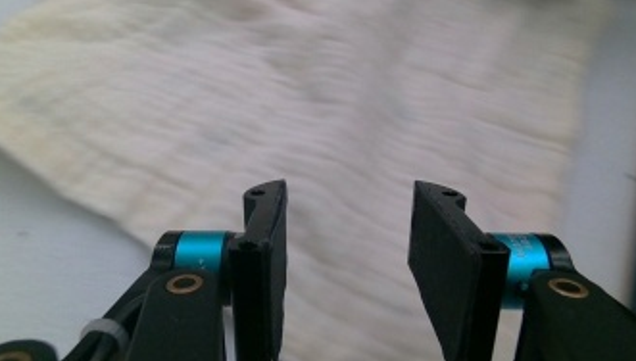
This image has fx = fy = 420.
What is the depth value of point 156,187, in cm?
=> 17 cm
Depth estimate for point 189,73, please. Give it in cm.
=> 21 cm
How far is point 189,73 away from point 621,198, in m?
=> 0.21 m
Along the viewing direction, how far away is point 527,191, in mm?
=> 180 mm
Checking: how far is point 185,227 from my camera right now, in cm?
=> 16 cm
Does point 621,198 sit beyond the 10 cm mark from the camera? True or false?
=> true
